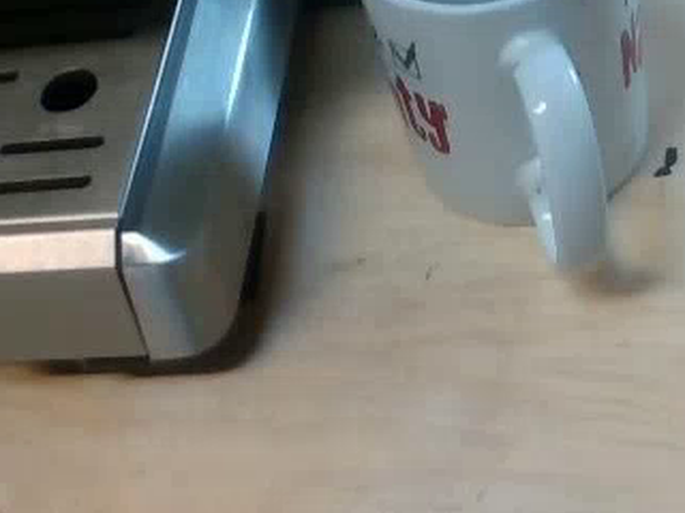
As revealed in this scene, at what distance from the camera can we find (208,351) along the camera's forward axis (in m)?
0.42

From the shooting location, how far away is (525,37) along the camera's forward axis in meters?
0.35

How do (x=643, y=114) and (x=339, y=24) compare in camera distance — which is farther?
(x=339, y=24)

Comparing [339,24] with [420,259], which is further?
[339,24]

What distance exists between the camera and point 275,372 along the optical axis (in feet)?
1.34

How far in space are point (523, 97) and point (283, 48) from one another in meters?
0.14

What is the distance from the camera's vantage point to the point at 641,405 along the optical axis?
369 millimetres

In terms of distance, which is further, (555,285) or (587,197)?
(555,285)

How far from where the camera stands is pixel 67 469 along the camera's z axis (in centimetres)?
40.4

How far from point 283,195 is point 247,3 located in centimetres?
6.6

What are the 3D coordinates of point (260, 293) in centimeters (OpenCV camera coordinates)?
(-2.7, 1.2, 43.0)

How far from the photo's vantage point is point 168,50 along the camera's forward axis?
0.42 m

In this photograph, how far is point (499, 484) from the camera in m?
0.36

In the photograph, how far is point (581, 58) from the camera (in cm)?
36.7

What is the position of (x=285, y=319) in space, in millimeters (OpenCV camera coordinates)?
(-18, 20, 420)

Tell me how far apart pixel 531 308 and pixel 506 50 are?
8.6cm

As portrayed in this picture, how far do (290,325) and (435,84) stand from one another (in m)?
0.09

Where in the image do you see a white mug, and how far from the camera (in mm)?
(501, 30), 352 mm
